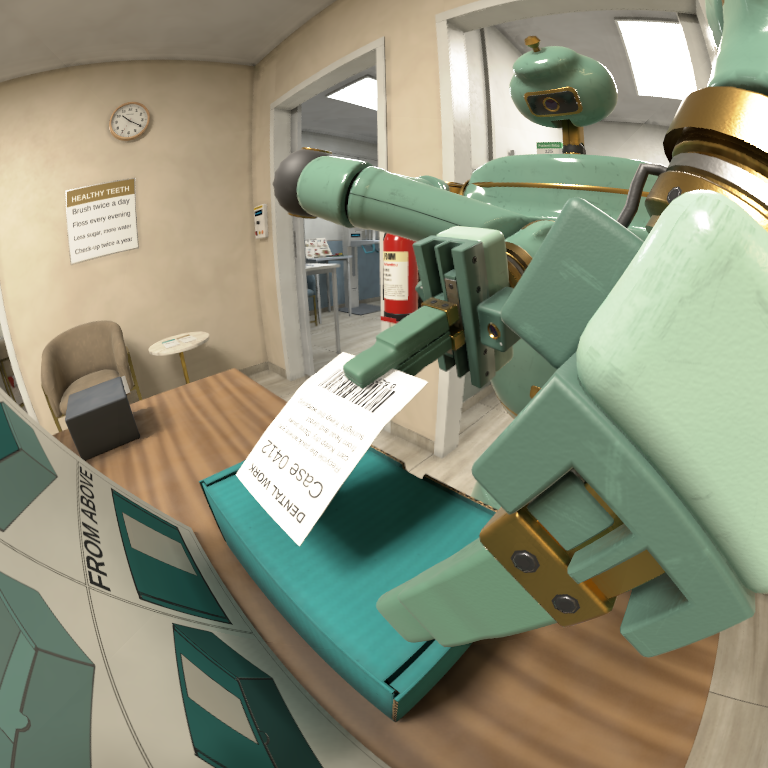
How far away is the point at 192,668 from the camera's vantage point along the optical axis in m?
0.107

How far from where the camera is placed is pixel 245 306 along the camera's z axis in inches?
100.15

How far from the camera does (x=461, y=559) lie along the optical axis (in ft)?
0.199

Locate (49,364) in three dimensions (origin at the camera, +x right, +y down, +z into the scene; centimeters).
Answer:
(-182.3, -10.6, 120.9)

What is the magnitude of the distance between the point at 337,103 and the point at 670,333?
13.755 ft

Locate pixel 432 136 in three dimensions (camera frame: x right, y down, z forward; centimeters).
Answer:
(20.2, -102.8, 114.3)

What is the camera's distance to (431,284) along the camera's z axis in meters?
0.233

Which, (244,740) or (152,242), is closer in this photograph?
(244,740)

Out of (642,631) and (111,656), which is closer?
(642,631)

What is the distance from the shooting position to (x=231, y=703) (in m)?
0.101

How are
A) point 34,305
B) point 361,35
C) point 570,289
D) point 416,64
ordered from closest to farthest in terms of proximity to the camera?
point 570,289 → point 416,64 → point 361,35 → point 34,305

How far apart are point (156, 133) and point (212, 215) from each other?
0.811m

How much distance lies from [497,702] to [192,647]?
191 millimetres

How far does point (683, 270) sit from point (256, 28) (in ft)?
9.141

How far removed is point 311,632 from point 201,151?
9.223ft

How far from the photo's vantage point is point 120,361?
4.770 ft

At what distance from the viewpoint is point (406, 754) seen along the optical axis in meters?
0.116

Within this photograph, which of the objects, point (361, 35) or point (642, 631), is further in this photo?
point (361, 35)

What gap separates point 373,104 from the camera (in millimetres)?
2846

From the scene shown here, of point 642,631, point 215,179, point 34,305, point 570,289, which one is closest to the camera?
point 642,631

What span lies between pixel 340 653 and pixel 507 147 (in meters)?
2.435

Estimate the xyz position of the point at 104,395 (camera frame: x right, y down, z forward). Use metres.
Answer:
(-0.436, 0.018, 0.404)

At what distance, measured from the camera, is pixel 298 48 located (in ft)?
4.618
